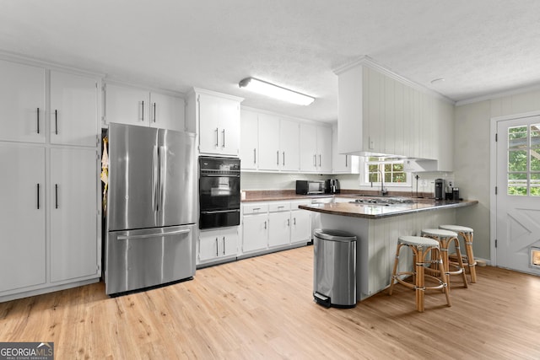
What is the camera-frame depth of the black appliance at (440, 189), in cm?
407.4
